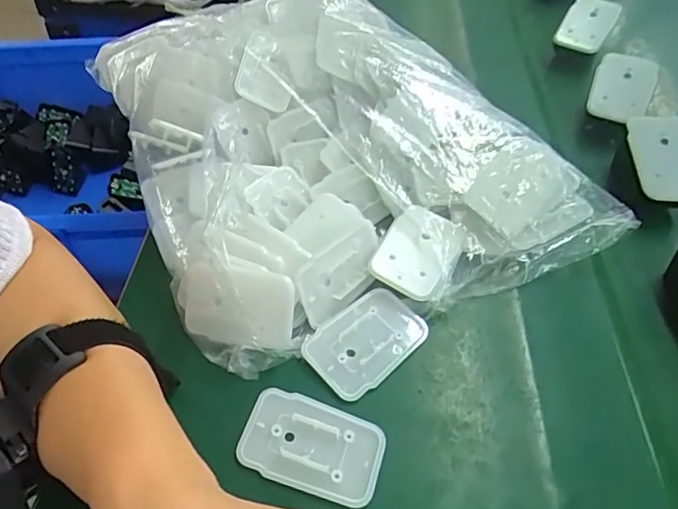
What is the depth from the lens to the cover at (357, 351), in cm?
30.7
